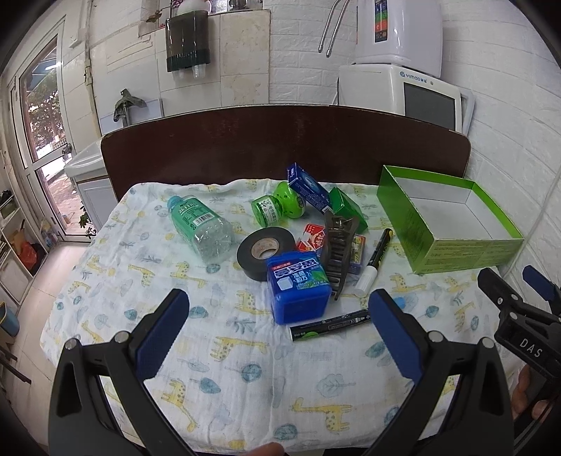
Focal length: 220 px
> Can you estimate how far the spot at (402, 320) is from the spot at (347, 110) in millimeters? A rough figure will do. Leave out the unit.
343
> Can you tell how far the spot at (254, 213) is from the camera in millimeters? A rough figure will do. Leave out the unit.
333
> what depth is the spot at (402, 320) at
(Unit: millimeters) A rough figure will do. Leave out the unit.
74
